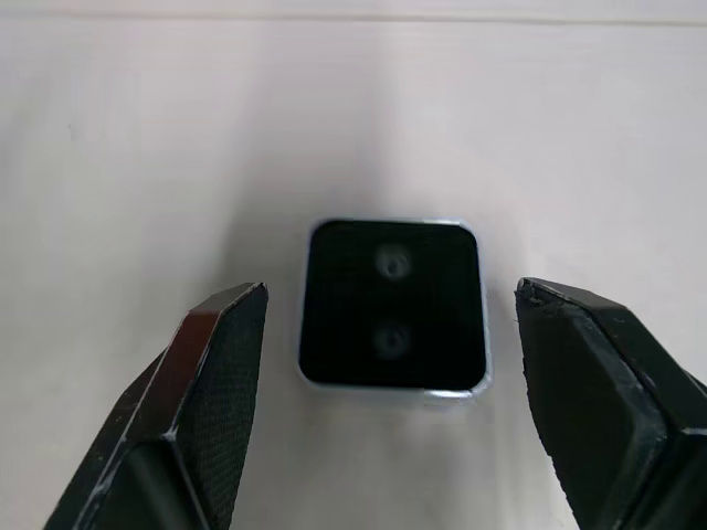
> please estimate depth for the point at (x=264, y=82)
No need to be exact.
0.16 m.
> Camera-to-point at (x=655, y=499) range? No need to be exact.
0.06 m.
> If I'm looking through this camera, how far away is the point at (x=466, y=478)? No need to be exact.
0.10 m.
> Compute the depth of the point at (x=397, y=501) in camera coordinates. No need to be exact.
0.10 m.
> From the camera, how far is the point at (x=343, y=303)? No need to be exact.
0.11 m.
> How far does the point at (x=264, y=82) sit from the point at (x=655, y=499)? No need to be exact.
0.16 m.
> How far from the point at (x=397, y=501) is the point at (x=466, y=478)? No need to be exact.
0.02 m.
